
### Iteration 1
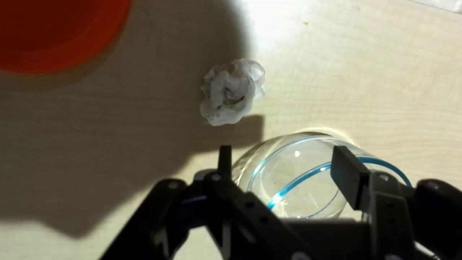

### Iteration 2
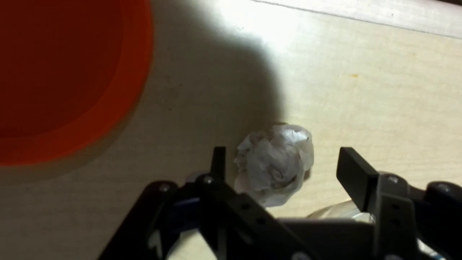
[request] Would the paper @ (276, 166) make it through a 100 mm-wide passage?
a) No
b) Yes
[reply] b
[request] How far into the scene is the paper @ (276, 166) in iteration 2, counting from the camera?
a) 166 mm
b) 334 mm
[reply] a
